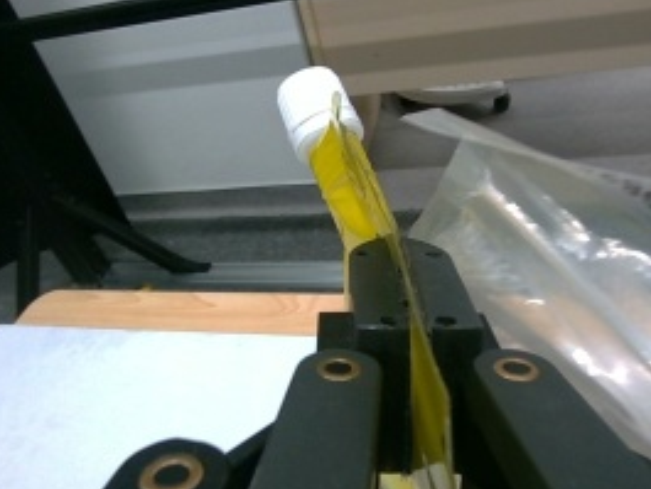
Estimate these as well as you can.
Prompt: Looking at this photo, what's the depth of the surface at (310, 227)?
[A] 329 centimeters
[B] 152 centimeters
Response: [B] 152 centimeters

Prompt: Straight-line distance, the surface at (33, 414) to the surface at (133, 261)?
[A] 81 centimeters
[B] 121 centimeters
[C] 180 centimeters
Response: [B] 121 centimeters

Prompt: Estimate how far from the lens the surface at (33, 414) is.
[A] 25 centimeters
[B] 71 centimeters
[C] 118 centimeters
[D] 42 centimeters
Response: [D] 42 centimeters

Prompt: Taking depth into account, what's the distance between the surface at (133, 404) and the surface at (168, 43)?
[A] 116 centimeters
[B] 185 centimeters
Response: [A] 116 centimeters

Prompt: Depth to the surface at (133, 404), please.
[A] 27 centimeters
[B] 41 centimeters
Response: [B] 41 centimeters

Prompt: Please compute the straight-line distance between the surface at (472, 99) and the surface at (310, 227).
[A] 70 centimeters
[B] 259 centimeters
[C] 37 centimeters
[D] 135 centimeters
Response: [A] 70 centimeters

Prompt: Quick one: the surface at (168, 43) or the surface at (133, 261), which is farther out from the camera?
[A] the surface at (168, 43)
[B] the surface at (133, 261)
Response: [B] the surface at (133, 261)

